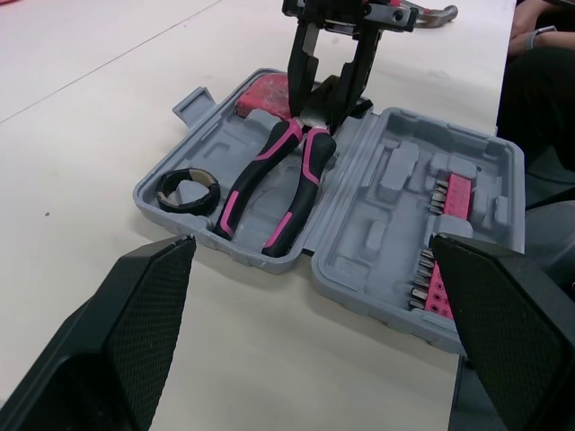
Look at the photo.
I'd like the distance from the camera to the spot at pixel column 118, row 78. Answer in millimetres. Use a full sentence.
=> The z-distance from the camera to the spot at pixel column 118, row 78 is 360 millimetres.
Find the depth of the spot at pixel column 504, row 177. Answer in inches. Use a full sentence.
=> Looking through the camera, the spot at pixel column 504, row 177 is about 10.9 inches away.
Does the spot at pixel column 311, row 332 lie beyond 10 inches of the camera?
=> No.
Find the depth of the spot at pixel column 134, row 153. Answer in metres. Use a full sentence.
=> Along the camera's viewing axis, the spot at pixel column 134, row 153 is 0.287 metres out.
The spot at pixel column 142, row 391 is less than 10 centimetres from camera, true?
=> Yes.
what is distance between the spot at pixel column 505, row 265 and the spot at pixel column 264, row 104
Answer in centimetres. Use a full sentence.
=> The Euclidean distance from the spot at pixel column 505, row 265 to the spot at pixel column 264, row 104 measures 26.5 centimetres.
